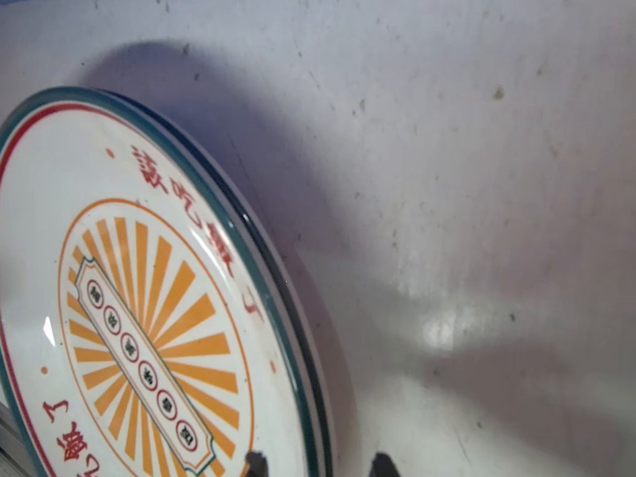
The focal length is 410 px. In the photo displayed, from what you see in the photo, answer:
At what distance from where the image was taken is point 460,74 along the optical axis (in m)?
0.091

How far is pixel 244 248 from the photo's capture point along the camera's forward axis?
0.100 meters

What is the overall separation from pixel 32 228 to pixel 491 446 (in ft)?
0.651

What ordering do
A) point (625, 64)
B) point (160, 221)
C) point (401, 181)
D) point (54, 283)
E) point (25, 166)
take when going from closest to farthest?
point (625, 64), point (401, 181), point (160, 221), point (25, 166), point (54, 283)

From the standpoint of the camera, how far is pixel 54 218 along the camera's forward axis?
0.178 m

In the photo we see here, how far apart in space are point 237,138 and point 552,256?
95 mm

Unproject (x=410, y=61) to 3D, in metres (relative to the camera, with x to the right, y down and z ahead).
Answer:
(0.022, -0.039, 0.096)

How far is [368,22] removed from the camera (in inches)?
3.92

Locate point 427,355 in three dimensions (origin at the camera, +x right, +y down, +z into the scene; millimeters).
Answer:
(30, 30, 112)

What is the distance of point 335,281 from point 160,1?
10.5cm

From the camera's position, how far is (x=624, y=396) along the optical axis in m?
0.088

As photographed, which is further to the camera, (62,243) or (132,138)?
(62,243)

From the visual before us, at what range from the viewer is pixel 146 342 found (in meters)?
0.166

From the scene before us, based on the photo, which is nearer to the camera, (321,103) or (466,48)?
(466,48)

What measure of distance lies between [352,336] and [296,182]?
0.047m

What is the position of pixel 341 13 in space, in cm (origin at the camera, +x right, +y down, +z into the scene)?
(0.6, -5.2, 10.3)

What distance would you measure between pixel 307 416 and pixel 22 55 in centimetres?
20.8

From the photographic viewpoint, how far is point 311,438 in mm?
101

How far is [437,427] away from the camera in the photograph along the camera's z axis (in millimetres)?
115

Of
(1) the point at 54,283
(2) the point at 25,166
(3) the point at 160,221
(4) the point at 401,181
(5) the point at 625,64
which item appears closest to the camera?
(5) the point at 625,64

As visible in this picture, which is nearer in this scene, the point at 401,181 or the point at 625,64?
the point at 625,64

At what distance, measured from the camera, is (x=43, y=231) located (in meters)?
0.184
